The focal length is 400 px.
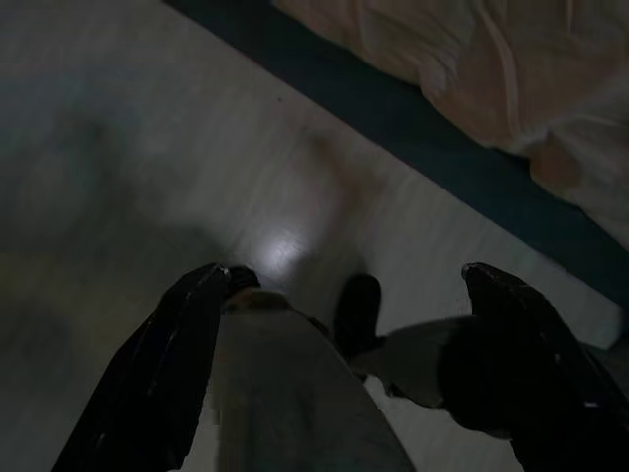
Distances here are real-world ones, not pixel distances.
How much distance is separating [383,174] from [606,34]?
41.2 centimetres

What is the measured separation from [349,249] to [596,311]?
528 millimetres

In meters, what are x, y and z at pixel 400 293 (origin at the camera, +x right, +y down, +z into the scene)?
(0.138, 0.098, 0.673)

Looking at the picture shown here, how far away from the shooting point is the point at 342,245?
2.141ft

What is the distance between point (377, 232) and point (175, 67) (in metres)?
0.404

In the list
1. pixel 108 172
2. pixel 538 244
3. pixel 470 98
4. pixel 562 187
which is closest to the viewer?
pixel 470 98

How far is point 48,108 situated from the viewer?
56.6 centimetres

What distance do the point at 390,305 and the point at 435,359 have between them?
0.350 meters

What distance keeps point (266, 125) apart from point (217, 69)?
11.1 centimetres

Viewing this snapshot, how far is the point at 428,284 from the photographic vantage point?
68.1 centimetres

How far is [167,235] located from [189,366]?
0.549 meters

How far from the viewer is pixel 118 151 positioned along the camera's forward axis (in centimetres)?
58.2

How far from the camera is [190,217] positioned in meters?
0.602

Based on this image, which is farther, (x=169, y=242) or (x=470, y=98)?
(x=169, y=242)

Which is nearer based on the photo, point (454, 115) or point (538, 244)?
point (454, 115)

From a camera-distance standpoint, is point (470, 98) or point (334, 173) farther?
point (334, 173)

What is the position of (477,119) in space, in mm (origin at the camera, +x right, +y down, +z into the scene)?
(158, -115, 397)

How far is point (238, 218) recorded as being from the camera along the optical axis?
2.024ft

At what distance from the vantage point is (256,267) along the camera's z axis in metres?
0.626

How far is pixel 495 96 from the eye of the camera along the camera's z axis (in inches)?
13.99

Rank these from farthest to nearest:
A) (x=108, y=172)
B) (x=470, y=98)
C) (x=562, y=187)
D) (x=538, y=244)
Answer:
1. (x=538, y=244)
2. (x=108, y=172)
3. (x=562, y=187)
4. (x=470, y=98)

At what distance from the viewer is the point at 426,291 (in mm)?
680

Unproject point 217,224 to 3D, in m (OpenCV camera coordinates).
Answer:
(-0.153, -0.016, 0.611)
